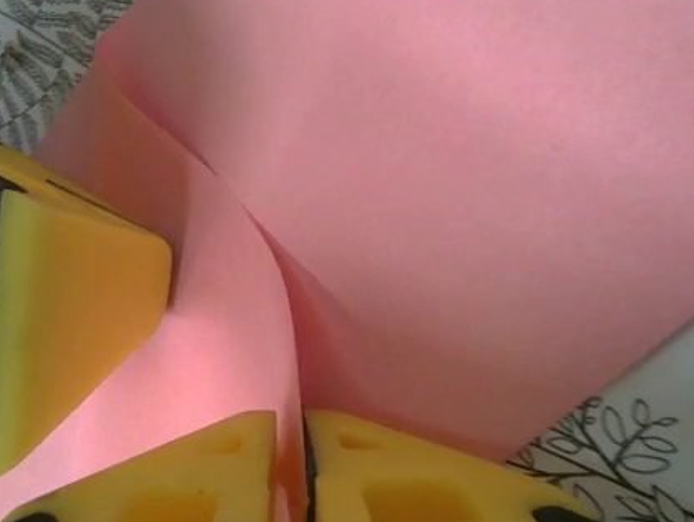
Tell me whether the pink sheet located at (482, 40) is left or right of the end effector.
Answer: Right
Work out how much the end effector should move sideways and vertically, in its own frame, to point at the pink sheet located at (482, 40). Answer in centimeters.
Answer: Right 2.5 centimeters / up 5.4 centimeters
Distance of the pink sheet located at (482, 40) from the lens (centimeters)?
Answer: 8.5 centimeters
